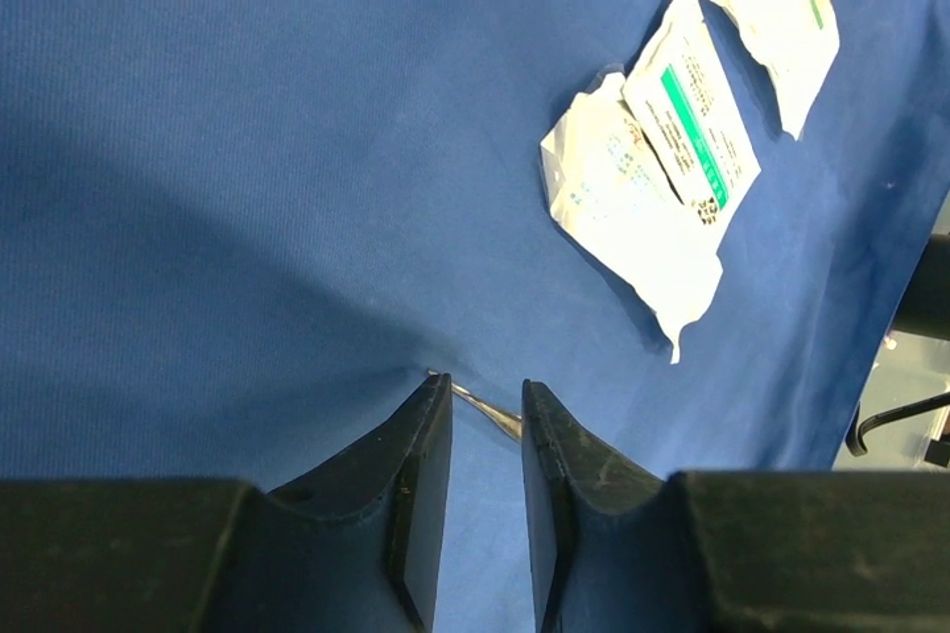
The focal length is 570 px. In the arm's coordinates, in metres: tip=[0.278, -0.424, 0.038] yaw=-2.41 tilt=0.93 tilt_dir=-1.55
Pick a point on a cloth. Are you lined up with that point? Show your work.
Cloth: at (247, 234)
Going straight down, the gripper lands at: (450, 375)
Error right in the image ≈ -0.053 m
Error up in the image ≈ 0.042 m
Image right, in the arm's axes = (cos(yaw), sin(yaw)) = (cos(-2.41), sin(-2.41)) = (-0.744, -0.668)
Image up, in the arm's axes = (-sin(yaw), cos(yaw)) = (0.668, -0.744)
Move = error right × image right + error up × image up = -0.053 × (-0.744, -0.668) + 0.042 × (0.668, -0.744) = (0.067, 0.004) m
New position = tip + move = (0.278, -0.424) + (0.067, 0.004) = (0.345, -0.420) m
Length of the move = √(0.067² + 0.004²) = 0.067 m
Lined up (within 0.02 m)? 0.067 ≥ 0.02, so no
